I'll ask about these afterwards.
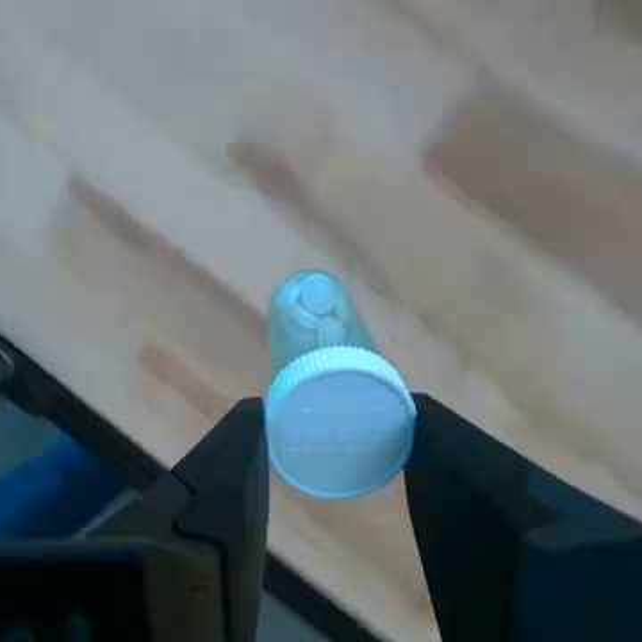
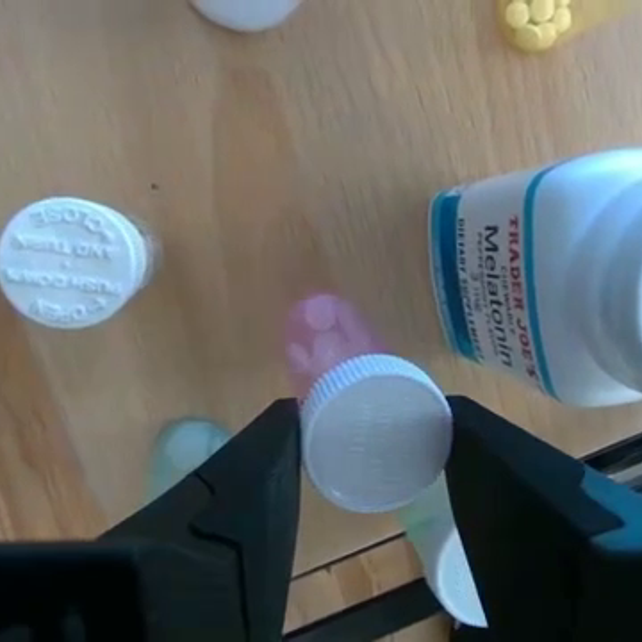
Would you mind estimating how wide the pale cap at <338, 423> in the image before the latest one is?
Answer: 1.0 inches.
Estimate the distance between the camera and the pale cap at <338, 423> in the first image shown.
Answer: 3.7 inches.
